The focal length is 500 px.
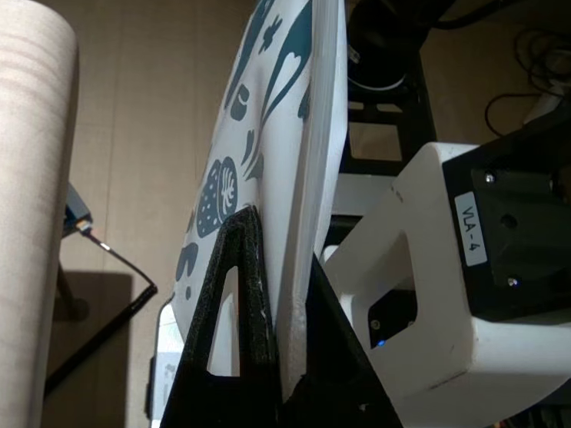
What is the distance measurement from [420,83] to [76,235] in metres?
0.754

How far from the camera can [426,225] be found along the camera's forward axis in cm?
30.8

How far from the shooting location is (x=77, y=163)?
43.53 inches

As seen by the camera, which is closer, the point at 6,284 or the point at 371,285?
the point at 6,284

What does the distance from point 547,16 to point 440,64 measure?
0.432 meters

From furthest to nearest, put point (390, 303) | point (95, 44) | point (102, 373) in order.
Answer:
point (95, 44), point (102, 373), point (390, 303)

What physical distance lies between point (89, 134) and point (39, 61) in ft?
2.917

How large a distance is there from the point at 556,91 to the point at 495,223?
5.142 feet

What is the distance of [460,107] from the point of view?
1.515 meters

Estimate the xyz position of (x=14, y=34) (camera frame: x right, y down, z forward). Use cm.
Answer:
(-18.2, -12.1, 31.8)

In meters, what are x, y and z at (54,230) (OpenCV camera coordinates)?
(-0.146, 0.010, 0.299)

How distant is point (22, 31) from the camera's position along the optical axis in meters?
0.322

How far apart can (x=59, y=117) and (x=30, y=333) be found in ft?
0.487

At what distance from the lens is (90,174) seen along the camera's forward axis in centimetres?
110.4

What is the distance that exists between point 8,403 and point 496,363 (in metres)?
0.245

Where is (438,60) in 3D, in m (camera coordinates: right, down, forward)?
(0.444, -0.453, 1.583)

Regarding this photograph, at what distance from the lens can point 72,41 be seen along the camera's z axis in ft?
1.171

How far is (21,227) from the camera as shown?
0.880 ft

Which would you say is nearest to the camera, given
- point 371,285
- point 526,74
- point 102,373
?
point 371,285

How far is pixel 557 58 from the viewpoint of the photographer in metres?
1.693

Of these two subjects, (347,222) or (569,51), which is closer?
(347,222)

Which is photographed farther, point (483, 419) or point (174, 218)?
point (174, 218)

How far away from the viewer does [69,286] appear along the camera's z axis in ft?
3.210
